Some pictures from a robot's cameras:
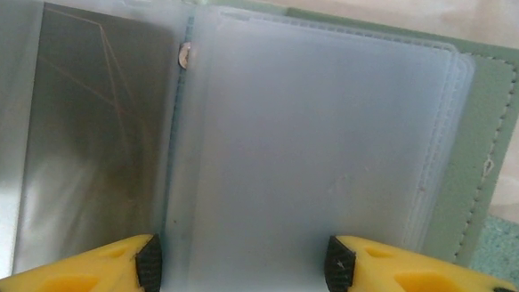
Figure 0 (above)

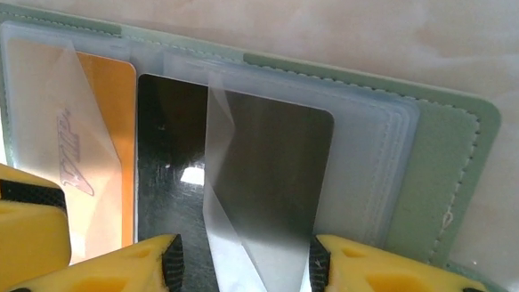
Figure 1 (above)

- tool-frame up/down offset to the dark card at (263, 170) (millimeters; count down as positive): -20
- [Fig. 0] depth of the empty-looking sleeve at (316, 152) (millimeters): 87
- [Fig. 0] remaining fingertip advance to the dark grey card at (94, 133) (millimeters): 10
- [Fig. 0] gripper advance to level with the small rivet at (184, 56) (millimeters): 15
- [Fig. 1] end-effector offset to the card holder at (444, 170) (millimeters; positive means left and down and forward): [-42, -30, -6]
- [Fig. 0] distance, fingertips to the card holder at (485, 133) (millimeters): 69
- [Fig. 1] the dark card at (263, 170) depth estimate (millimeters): 93
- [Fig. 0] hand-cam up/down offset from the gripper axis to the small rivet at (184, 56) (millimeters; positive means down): -49
